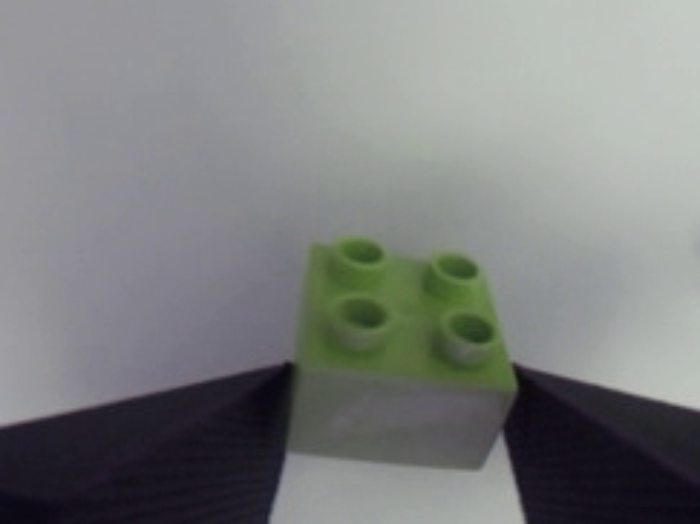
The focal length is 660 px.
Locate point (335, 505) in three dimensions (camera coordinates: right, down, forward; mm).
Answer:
(-3, 49, 125)

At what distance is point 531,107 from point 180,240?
81 mm

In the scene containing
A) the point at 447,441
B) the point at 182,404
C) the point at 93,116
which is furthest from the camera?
the point at 93,116

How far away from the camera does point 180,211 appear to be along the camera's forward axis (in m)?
0.139

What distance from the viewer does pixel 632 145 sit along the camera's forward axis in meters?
0.132

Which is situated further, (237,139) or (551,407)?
(237,139)

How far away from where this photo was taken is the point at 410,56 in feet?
0.462

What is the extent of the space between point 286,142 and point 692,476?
10.5cm

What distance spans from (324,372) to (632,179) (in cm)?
7.6

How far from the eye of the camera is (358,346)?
119mm

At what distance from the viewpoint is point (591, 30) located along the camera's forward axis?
5.44 inches

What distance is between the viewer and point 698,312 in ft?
0.408

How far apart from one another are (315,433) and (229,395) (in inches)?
1.07

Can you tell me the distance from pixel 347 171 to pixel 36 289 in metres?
0.077

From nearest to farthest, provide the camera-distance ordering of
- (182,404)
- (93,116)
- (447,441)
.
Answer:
(182,404)
(447,441)
(93,116)

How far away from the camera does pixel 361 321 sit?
0.128 m

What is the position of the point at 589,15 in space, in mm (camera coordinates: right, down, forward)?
(56, -57, 139)

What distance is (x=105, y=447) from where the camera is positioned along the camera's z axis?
7.6 centimetres

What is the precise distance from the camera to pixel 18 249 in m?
0.142

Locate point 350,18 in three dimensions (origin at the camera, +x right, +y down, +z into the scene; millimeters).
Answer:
(-1, -56, 144)

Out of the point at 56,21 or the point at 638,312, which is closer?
the point at 638,312

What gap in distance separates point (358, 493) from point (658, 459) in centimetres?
7.0
